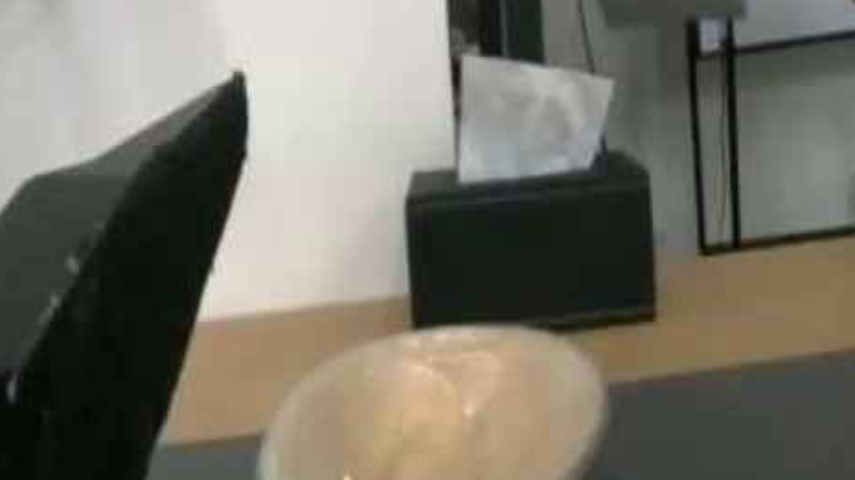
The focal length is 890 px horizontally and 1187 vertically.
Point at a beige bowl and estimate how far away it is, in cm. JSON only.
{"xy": [420, 468], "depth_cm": 45.5}
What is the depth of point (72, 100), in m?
0.845
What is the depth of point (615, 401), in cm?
58.1
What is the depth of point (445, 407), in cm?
47.8
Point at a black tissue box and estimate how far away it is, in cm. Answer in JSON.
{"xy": [548, 252], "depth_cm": 71.7}
